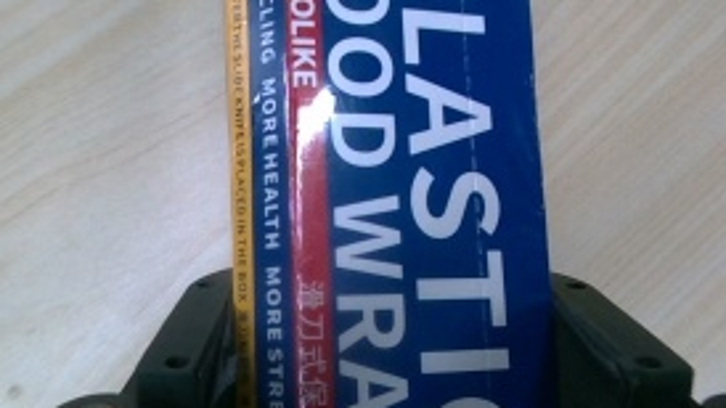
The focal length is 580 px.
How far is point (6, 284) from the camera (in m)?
0.139
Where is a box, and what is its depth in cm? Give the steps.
Position in the image: (414, 157)
Endpoints: (254, 286), (548, 265)
Span in pixels = √((548 - 254)² + (286 - 265)²) = 295 px
Actual span ≈ 4.6 cm
Distance = focal length · actual span / span in pixels = 580 · 4.6 / 295 = 9.0 cm
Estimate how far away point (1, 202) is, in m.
0.140
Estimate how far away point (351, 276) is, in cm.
8.4
